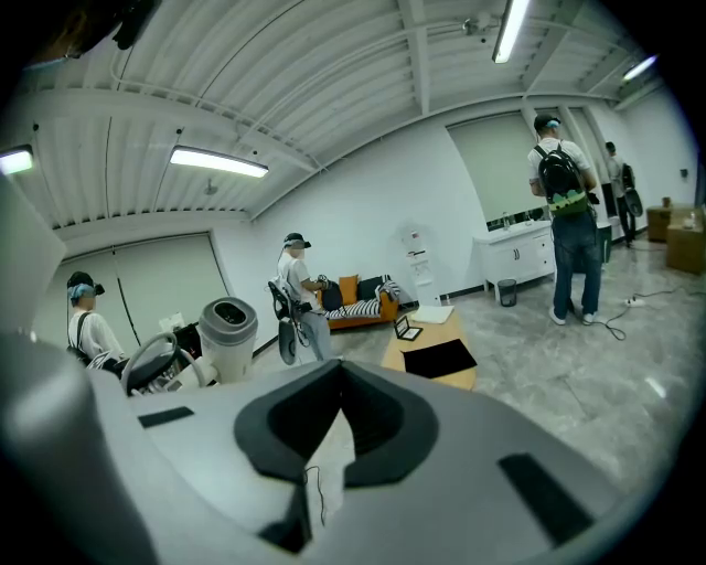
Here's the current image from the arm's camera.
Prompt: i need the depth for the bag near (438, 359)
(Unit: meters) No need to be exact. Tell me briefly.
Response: Close to 0.8 m.

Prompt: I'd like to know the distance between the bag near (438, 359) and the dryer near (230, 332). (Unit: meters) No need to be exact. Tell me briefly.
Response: About 0.9 m, straight-line.

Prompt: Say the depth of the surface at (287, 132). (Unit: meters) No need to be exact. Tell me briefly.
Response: 1.6 m, roughly.

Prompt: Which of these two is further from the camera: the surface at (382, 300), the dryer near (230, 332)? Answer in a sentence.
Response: The surface at (382, 300) is the farther one.

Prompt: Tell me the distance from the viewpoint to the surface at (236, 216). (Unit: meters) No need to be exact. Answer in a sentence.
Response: I'd estimate 2.9 m.

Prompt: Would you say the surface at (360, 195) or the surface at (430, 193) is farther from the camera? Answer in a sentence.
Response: The more distant is the surface at (360, 195).

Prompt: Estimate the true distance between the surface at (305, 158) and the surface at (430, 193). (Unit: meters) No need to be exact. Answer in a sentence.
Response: That's roughly 1.9 m.

